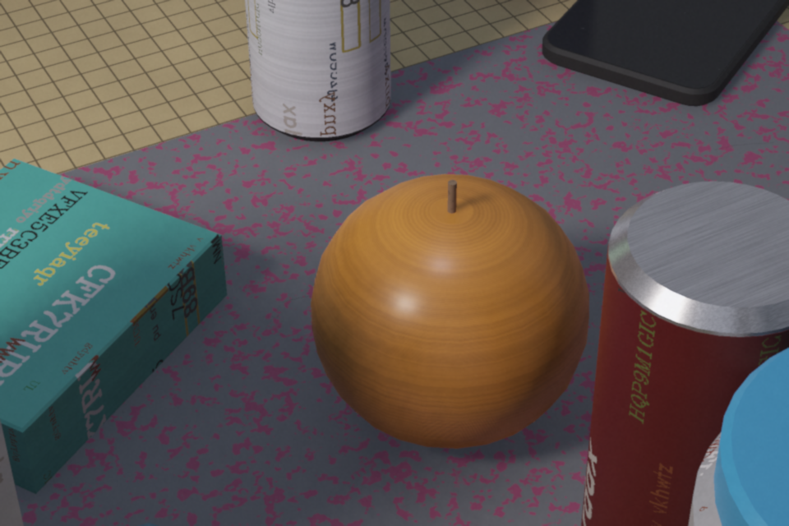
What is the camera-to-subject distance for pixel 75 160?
25.12 inches

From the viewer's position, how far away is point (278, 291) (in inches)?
22.81

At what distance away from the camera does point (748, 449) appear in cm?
34.0

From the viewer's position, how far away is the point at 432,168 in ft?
2.071

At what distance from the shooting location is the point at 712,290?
1.238 feet

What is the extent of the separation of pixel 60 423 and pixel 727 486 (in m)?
0.239

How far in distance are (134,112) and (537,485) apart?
0.242m

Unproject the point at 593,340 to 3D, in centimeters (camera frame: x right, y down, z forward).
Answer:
(6.5, 2.5, 56.0)

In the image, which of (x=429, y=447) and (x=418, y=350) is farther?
(x=429, y=447)

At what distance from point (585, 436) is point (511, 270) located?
0.075 m

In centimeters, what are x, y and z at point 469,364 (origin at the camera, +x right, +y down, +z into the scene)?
(2.1, 2.8, 47.5)

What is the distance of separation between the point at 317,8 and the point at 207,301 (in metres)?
0.113

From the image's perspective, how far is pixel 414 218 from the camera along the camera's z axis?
488mm

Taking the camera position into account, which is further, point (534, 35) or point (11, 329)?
point (534, 35)

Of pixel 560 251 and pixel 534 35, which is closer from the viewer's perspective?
pixel 560 251

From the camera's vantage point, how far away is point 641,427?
1.317 ft

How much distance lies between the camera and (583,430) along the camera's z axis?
52.9 cm
